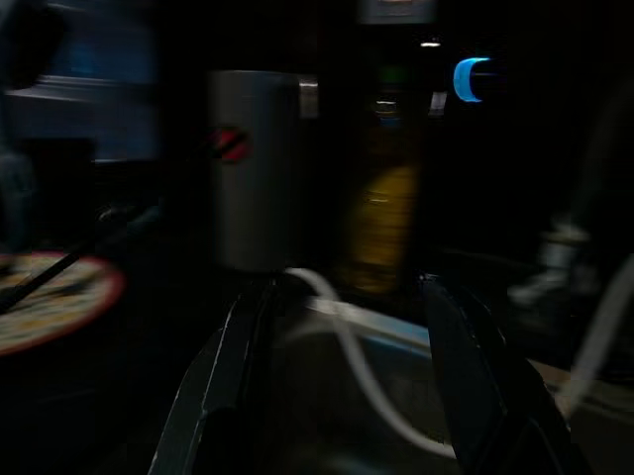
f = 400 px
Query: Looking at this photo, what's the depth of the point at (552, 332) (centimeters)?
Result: Depth: 41.7 cm.
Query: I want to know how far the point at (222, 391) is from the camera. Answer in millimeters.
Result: Somewhere near 68 mm.
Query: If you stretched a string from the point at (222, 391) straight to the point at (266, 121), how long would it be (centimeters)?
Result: ~39.7 cm
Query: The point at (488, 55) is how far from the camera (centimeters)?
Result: It's roughly 42.9 cm from the lens.
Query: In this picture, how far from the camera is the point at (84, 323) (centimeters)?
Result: 34.6 cm from the camera.
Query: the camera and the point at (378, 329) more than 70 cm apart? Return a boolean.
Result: false
